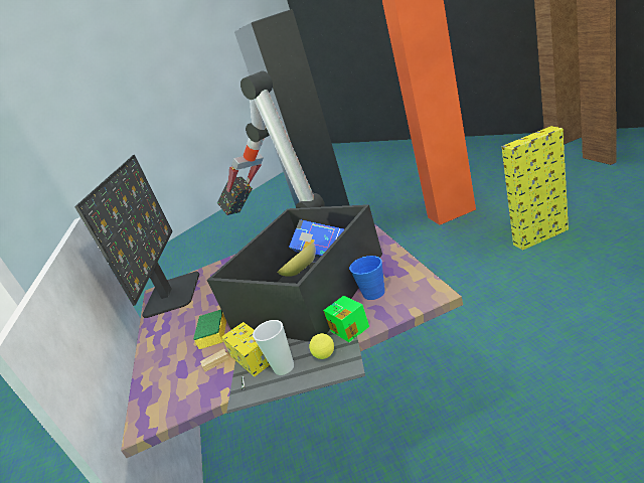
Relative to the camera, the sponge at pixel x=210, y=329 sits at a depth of 1.2 metres.
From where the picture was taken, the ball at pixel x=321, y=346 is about 1.0 metres away.
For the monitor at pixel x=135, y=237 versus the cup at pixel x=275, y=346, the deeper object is the monitor.
